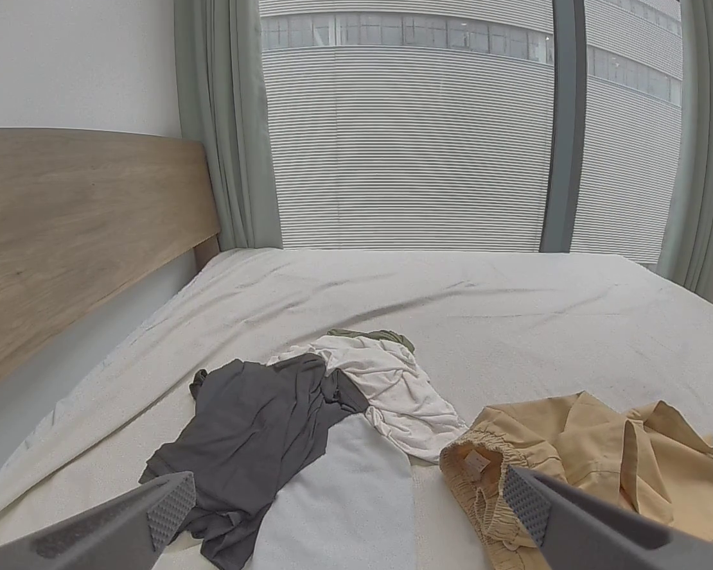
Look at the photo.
- Tell me how far into the scene the point at <401, 538> sits, measured from the camera. Measure in mm.
- ~289mm.
- In this picture, how far from the camera is the point at <155, 164>? Measure in mm.
- ~890mm.
- the depth at the point at <402, 318>? Measure in mm.
- ~782mm.
- The point at <285, 282> is less than 2000mm from camera, true?
- Yes.
- Tell me which of the point at <311, 565> and the point at <573, 431> is more distant from the lens.
- The point at <573, 431>.
- What's the depth to the point at <274, 144>? Measure in mm.
- ~1401mm.
- distance the point at <274, 144> and the point at <285, 282>
Measure in mm.
- ~746mm.
